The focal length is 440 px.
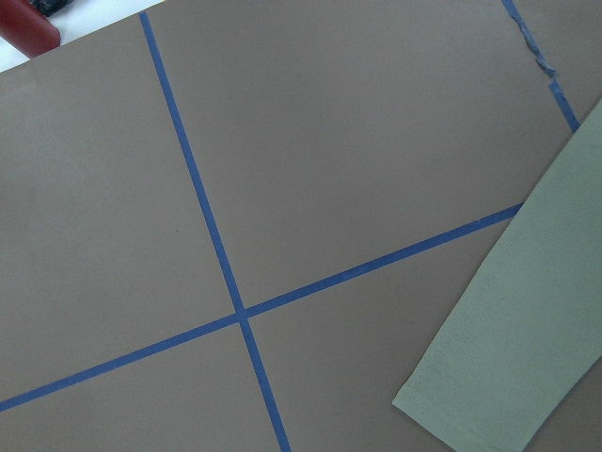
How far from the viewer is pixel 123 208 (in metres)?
0.505

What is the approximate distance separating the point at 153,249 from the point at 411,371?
306mm

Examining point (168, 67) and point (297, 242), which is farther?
point (168, 67)

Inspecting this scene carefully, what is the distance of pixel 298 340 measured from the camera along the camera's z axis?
1.494 ft

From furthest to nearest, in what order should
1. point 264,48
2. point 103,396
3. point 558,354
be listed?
point 264,48 > point 103,396 > point 558,354

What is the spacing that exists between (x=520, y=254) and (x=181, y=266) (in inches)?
14.08

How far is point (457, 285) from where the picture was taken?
0.445m

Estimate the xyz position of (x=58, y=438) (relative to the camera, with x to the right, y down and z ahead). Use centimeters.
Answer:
(-26.1, 22.6, 46.9)

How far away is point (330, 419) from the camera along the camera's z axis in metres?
0.438

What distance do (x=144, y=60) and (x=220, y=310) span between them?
0.319m

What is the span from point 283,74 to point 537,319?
1.238 ft

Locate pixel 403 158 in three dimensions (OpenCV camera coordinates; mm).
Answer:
(111, -76, 474)

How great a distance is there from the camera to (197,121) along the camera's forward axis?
0.513 metres

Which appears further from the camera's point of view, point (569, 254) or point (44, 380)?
point (44, 380)

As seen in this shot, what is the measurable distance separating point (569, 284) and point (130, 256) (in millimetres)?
463

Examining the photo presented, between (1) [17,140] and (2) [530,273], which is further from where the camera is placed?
(1) [17,140]

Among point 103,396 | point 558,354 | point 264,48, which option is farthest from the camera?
point 264,48

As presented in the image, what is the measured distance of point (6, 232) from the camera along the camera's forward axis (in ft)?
1.703

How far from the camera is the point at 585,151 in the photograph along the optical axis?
0.450 metres

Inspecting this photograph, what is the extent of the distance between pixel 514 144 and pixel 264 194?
0.272 m

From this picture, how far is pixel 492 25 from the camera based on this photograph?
48.8 centimetres

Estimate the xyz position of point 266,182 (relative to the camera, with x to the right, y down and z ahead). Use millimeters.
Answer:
(-39, -52, 490)

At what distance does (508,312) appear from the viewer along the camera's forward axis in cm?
43.4
